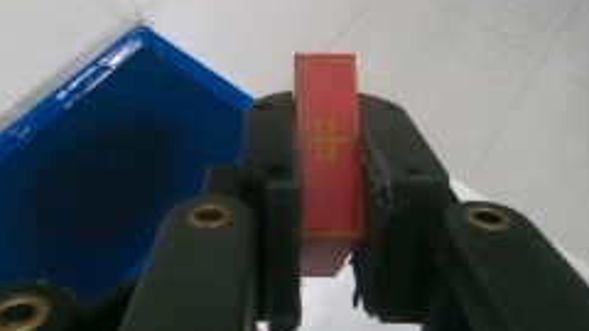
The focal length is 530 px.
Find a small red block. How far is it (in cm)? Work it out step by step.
Pixel: (327, 82)
Edge pixels: (324, 54), (334, 276)
Apparent span = sqrt((334 - 324)**2 + (276 - 54)**2) = 222 px
Actual span ~ 4.6 cm
Distance from the camera = focal length * actual span / apparent span = 530 * 4.6 / 222 = 11.0 cm
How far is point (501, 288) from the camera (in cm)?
6.4
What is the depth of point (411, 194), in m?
0.083
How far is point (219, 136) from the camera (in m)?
0.215
